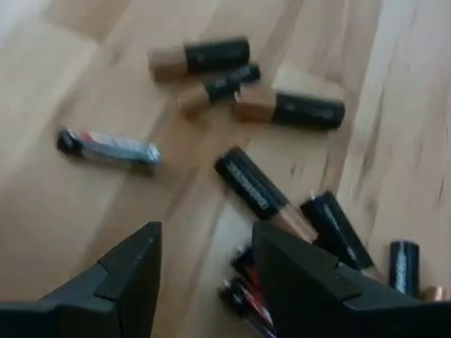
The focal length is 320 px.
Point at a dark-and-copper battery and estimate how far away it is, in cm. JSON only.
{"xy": [218, 55], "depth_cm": 15.5}
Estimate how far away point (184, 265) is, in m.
0.13
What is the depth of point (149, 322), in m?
0.08
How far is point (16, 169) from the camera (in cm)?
13.7
